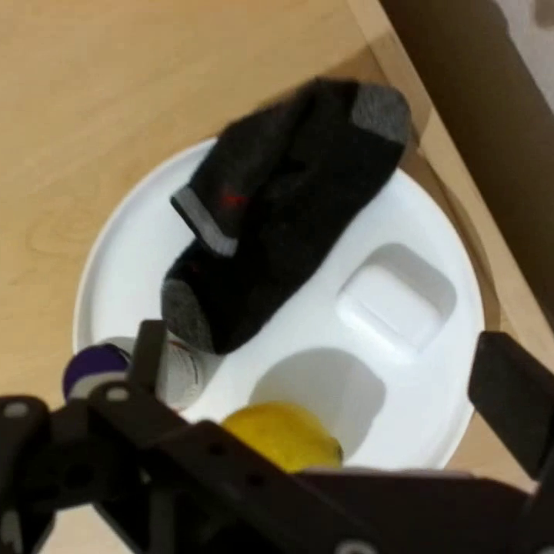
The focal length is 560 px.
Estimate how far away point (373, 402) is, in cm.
35.5
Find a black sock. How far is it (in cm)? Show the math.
Position in the image: (224, 293)
Opposite edges: (187, 341), (385, 88)
Size in pixels = sqrt((385 - 187)^2 + (341 - 88)^2) = 321 px
True size ≈ 19.5 cm
Distance from the camera = focal length * true size / size in pixels = 560 * 19.5 / 321 = 34.0 cm
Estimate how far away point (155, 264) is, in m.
0.41
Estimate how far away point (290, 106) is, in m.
0.33
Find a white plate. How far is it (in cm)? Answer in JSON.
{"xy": [371, 372], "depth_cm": 35.8}
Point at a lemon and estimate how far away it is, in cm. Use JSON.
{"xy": [275, 425], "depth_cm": 32.8}
